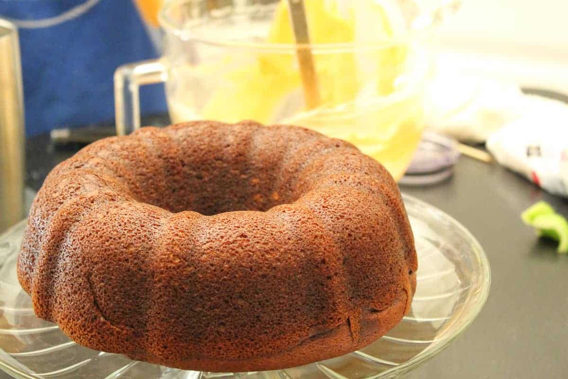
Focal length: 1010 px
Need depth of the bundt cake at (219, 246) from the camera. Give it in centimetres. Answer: Close to 67.0 cm.
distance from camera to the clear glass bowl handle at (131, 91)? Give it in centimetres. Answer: Looks like 97.5 cm.
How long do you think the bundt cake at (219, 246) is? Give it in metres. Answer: Approximately 0.267 m.
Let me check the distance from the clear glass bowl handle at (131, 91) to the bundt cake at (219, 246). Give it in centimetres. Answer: About 34.9 cm.
